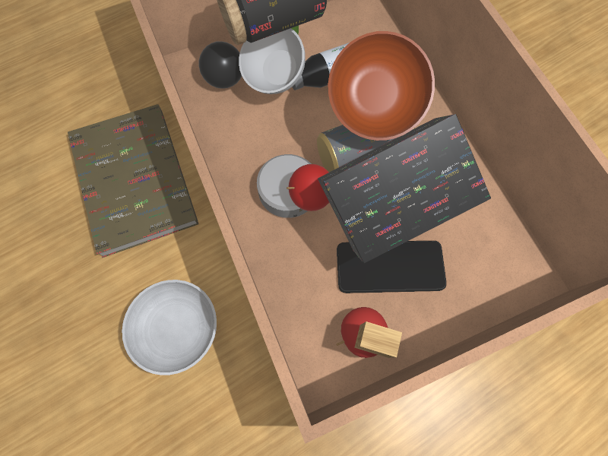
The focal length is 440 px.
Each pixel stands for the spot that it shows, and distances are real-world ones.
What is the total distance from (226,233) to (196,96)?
34.0 cm

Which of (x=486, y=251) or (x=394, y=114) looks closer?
(x=394, y=114)

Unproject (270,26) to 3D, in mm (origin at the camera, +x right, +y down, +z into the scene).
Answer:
(-43, -256, 561)

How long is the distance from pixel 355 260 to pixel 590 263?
28.2cm

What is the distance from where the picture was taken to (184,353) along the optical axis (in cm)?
55.1

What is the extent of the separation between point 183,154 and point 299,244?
222 millimetres

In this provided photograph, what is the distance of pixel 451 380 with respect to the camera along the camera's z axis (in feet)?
1.803

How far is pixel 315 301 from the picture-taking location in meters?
0.578

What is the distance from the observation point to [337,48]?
0.661 metres

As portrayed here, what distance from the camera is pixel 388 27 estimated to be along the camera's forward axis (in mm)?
733

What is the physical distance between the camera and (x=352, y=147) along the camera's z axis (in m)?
0.571

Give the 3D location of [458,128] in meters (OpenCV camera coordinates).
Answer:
(0.166, -0.108, 0.474)

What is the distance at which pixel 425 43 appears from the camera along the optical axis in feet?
2.239

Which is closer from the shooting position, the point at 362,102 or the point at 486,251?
the point at 362,102

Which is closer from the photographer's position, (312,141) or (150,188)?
(150,188)

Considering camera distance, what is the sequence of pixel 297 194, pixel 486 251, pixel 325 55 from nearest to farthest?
pixel 297 194, pixel 486 251, pixel 325 55

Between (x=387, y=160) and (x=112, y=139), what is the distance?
0.407 m

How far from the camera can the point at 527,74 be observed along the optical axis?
51.1 cm

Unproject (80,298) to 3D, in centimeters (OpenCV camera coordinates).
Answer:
(-29.3, 9.2, 57.9)

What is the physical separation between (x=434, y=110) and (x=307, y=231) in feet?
0.914

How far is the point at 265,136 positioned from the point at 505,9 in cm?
47.5

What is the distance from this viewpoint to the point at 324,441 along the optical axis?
20.66 inches

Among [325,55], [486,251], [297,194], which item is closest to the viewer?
[297,194]
